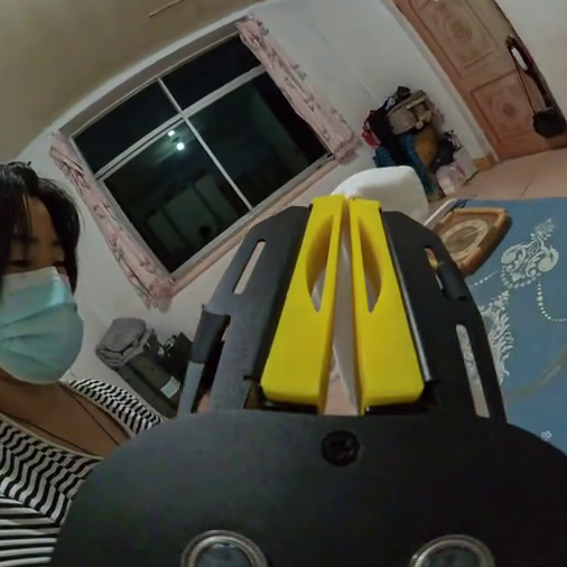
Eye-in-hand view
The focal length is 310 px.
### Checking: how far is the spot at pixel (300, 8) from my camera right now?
350 cm

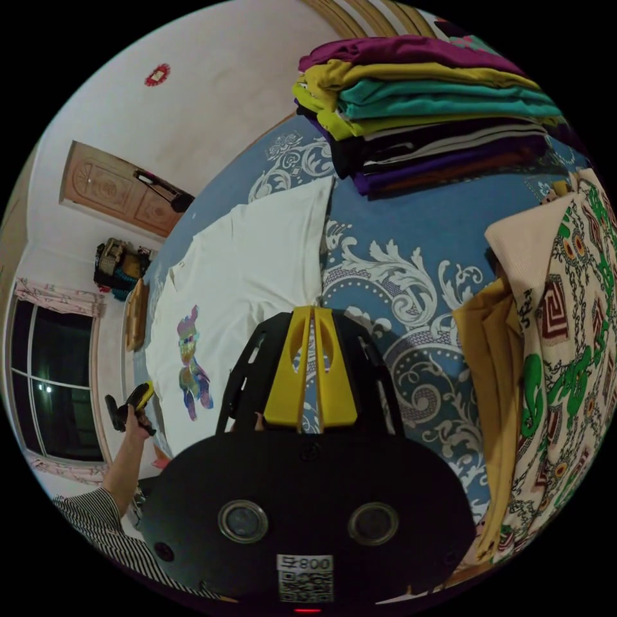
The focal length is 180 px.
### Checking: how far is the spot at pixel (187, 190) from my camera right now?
191 cm

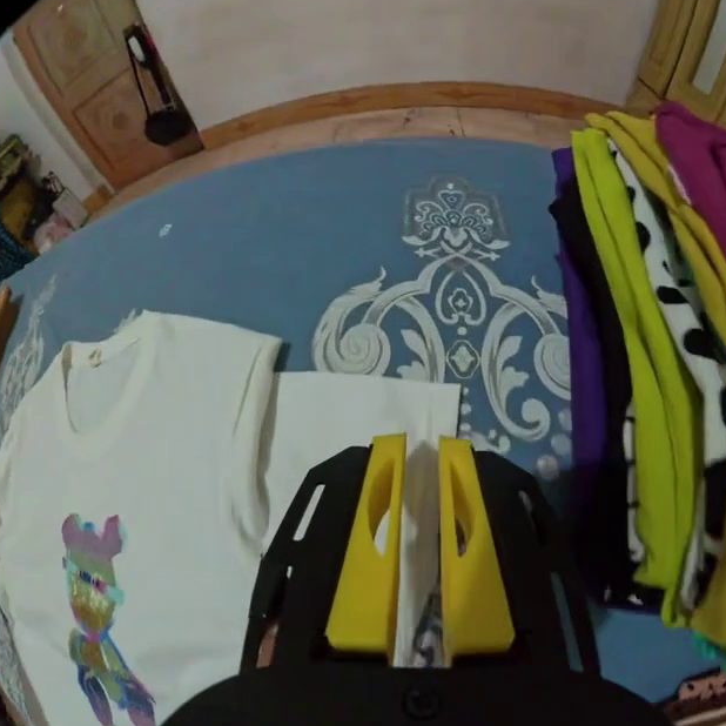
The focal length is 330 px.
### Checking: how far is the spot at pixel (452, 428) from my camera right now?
28 cm

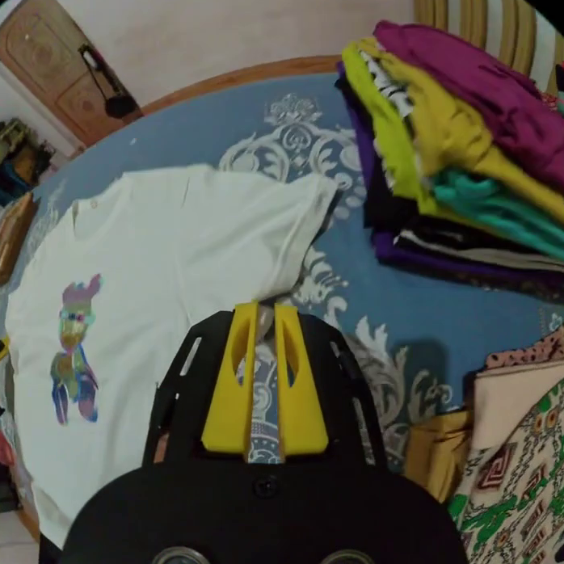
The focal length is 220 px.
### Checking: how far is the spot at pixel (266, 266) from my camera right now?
30 cm

